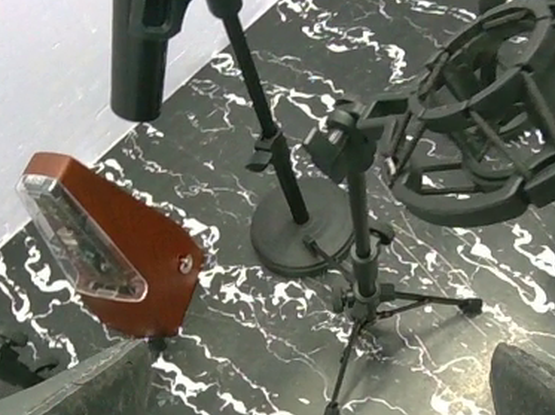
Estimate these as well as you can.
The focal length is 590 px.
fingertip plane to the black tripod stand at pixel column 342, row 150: 12.9 cm
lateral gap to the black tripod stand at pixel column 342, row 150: 0.9 cm right
